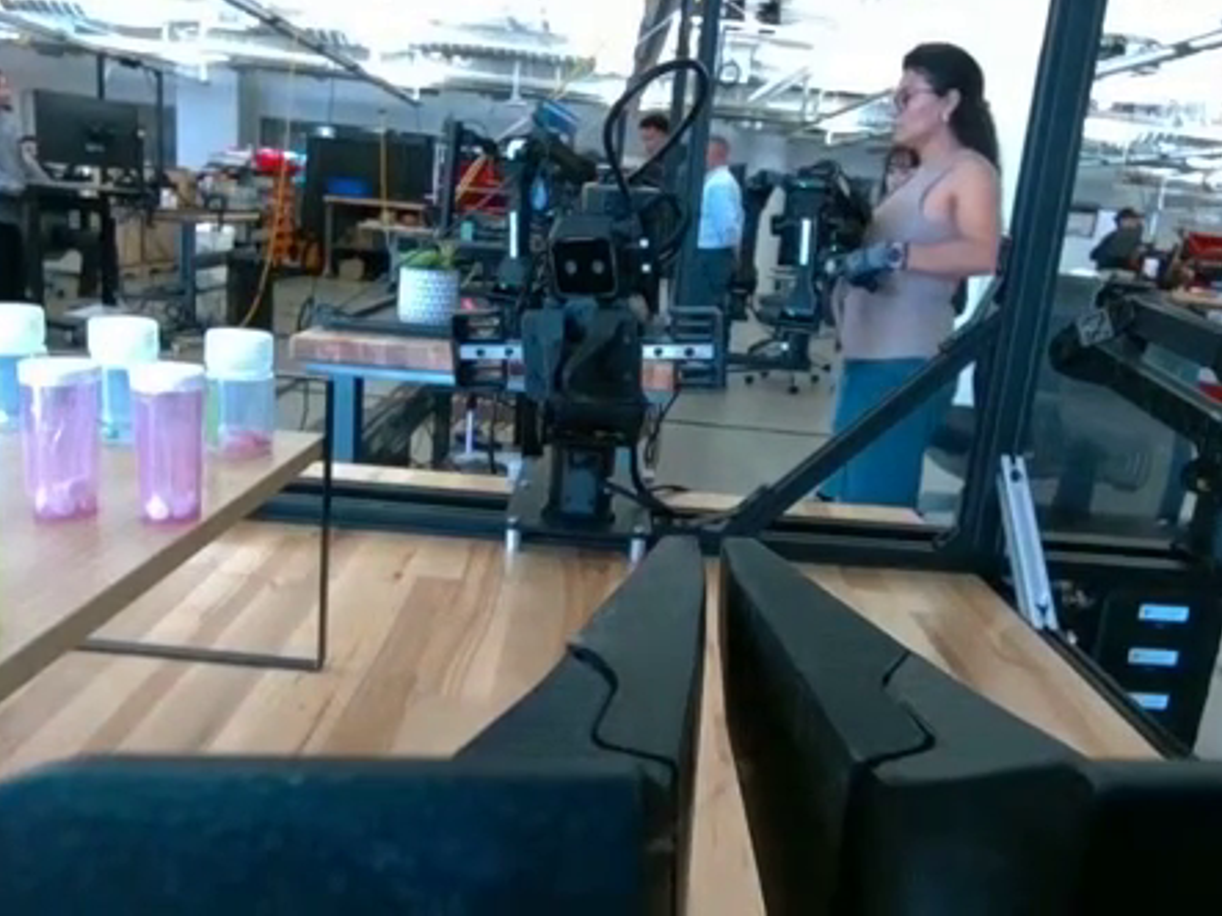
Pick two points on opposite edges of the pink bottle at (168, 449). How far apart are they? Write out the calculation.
Physical span ~ 6.2 cm
Edge pixels: (168, 362), (168, 520)
Span in the image = 520 - 362 = 158 px
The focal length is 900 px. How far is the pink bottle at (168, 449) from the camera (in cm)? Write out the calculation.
Depth = focal length * physical span / span in the image = 900 * 6.2 / 158 = 35.3 cm
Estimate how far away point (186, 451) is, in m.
0.35
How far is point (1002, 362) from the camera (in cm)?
74.3
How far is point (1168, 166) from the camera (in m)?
4.25
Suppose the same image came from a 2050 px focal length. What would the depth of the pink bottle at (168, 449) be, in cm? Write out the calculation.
Depth = focal length * physical span / span in the image = 2050 * 6.2 / 158 = 80.4 cm
